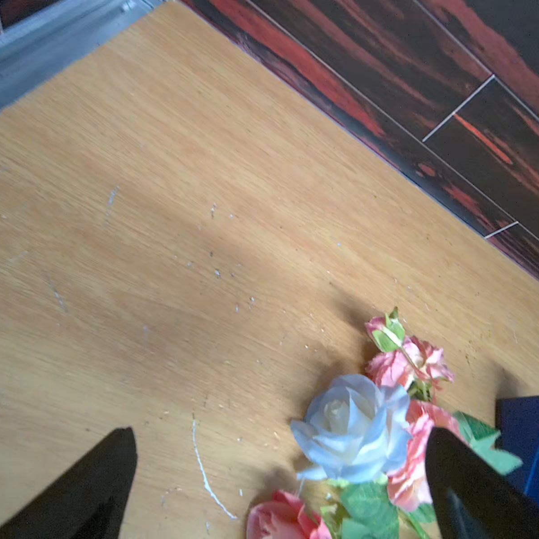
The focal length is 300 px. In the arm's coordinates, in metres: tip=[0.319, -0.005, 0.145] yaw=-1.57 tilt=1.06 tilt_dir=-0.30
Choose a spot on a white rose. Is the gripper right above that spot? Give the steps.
White rose: at (352, 436)
Going straight down, the gripper lands at: (175, 449)
Offset right in the image ≈ 0.108 m
Offset up in the image ≈ 0.007 m
Image right, in the arm's axes = (cos(yaw), sin(yaw)) = (cos(-1.57), sin(-1.57)) = (0.001, -1.000)
Image up, in the arm's axes = (-sin(yaw), cos(yaw)) = (1.000, 0.001)
Move = offset right · image right + offset up · image up = 0.108 · (0.001, -1.000) + 0.007 · (1.000, 0.001) = (0.007, -0.108) m
New position = tip + move = (0.319, -0.005) + (0.007, -0.108) = (0.326, -0.113) m
Length of the move = √(0.007² + (-0.108)²) = 0.108 m
Lined up (within 0.02 m)? 0.108 ≥ 0.02, so no
